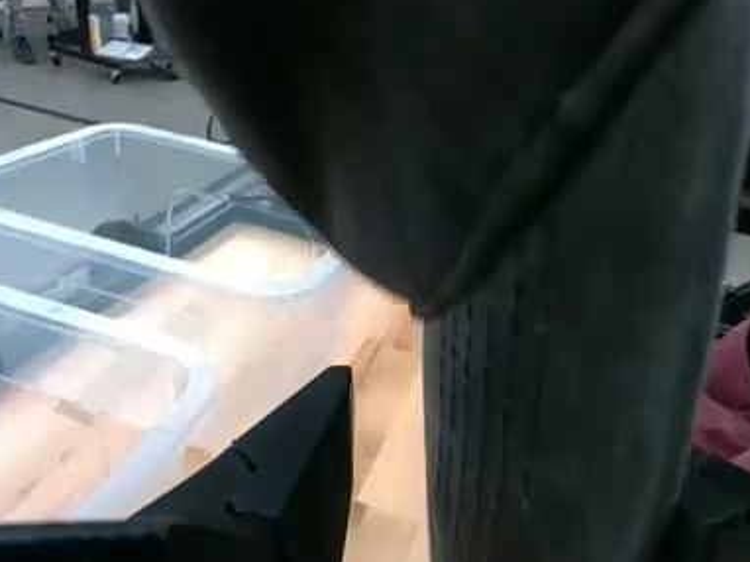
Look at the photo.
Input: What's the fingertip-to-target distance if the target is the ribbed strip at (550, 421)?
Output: 4.3 centimeters
